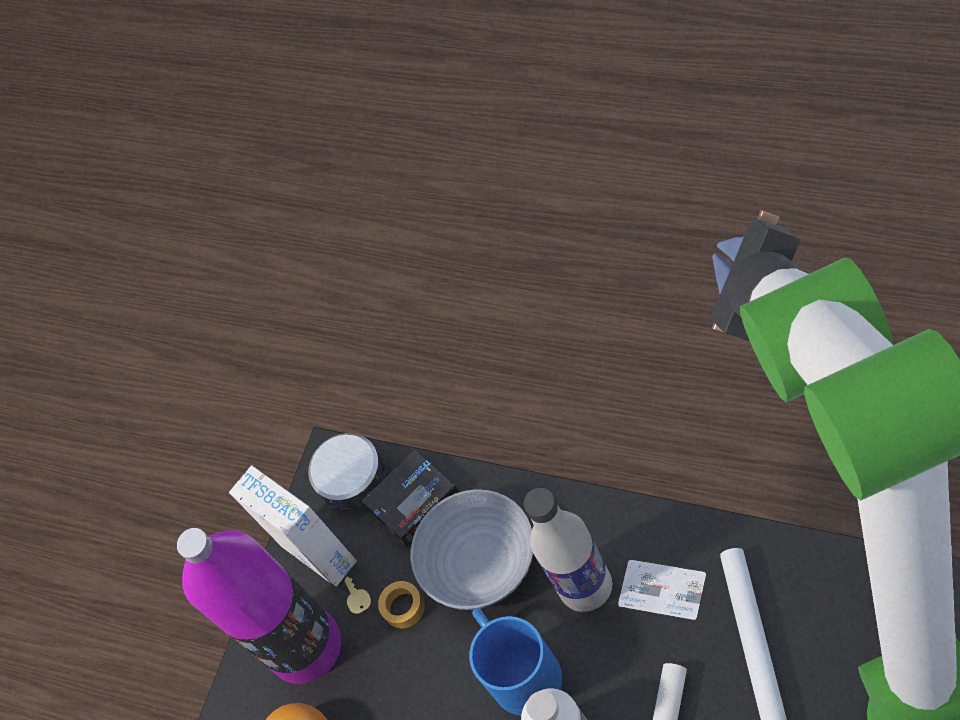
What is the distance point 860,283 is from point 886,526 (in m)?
0.19

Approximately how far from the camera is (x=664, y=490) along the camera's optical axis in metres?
2.74

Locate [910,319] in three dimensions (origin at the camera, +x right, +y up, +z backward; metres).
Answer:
(0.762, 0.072, -2.775)

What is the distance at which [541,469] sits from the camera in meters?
2.82

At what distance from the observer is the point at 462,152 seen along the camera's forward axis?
3.21m

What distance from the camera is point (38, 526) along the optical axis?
3034 mm

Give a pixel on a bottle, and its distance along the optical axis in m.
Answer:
[258,604], 1.554 m

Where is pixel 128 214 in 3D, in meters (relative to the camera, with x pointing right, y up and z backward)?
(-0.752, 0.311, -3.354)

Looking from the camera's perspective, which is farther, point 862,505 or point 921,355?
point 862,505

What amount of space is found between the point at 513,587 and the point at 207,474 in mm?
1426

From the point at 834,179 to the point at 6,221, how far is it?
5.810ft

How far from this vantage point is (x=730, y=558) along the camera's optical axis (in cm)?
165.2

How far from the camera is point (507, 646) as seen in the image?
1674 mm

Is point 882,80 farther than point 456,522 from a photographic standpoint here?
Yes

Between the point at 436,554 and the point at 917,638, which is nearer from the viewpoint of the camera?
the point at 917,638

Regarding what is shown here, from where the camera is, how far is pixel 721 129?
10.075 feet

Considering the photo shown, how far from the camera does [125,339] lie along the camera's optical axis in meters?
3.20

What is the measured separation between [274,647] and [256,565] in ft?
0.43
